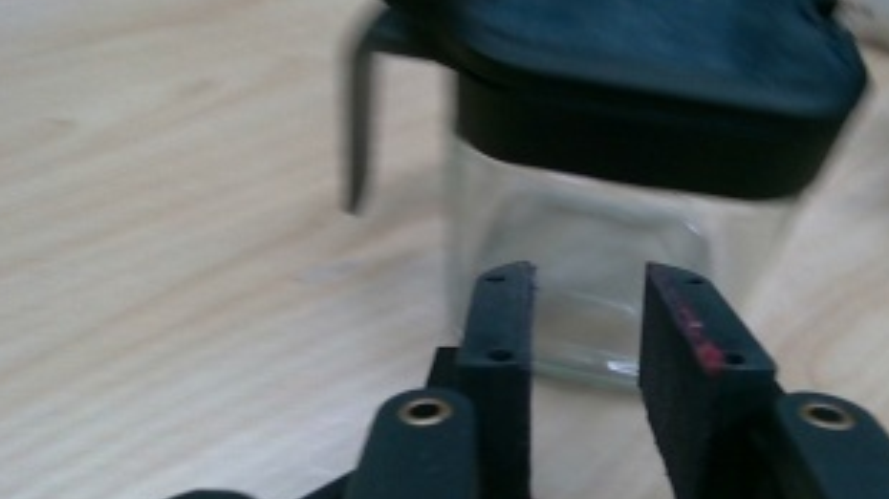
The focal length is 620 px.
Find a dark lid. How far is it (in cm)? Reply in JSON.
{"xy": [652, 58], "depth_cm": 10.5}
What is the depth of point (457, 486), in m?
0.060
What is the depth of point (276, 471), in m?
0.140
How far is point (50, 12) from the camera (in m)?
0.263
